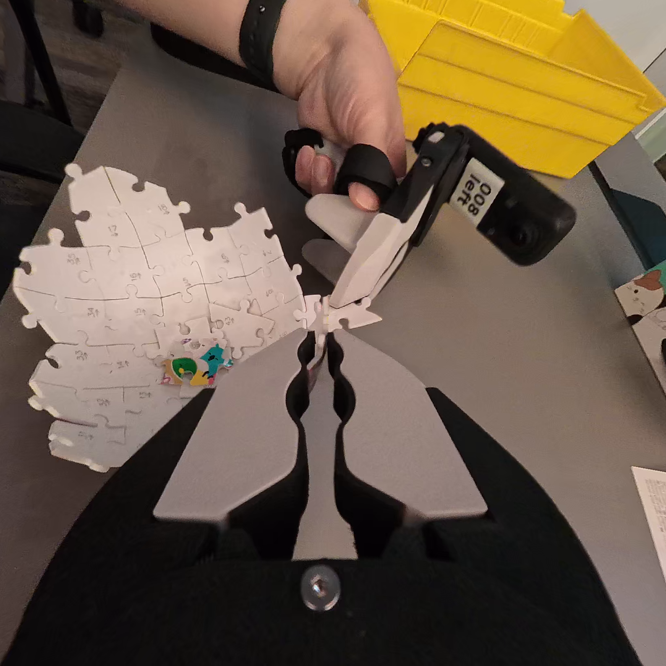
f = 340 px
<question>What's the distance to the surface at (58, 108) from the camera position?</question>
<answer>728 millimeters</answer>
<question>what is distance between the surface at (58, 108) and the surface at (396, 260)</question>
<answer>901 millimeters</answer>
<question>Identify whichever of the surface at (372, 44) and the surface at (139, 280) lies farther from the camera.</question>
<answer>the surface at (372, 44)</answer>
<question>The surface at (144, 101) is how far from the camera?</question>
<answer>289 millimeters</answer>
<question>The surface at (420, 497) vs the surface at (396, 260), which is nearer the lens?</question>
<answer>the surface at (420, 497)</answer>
